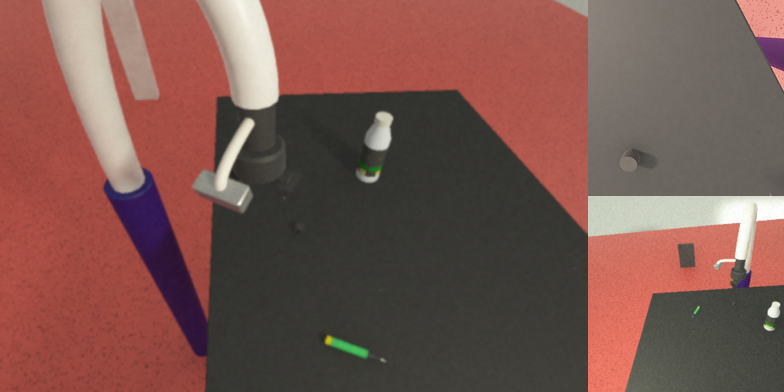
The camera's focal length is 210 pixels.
<question>Tell me how far into the scene point (663, 78) sits, measured from the camera. In centimetres, please. No need to be exact.</question>
<answer>Depth: 18 centimeters.</answer>
<question>quick q: the cap at pixel (630, 160) under 10 centimeters from the cam?</question>
<answer>No.</answer>
<question>I'm wondering how far point (671, 106) is from the cap at pixel (630, 160). In centimetres, please. No need to be exact.</question>
<answer>My estimate is 6 centimeters.</answer>
<question>I need to know if point (748, 185) is closer than 10 centimeters to the camera.</question>
<answer>No.</answer>
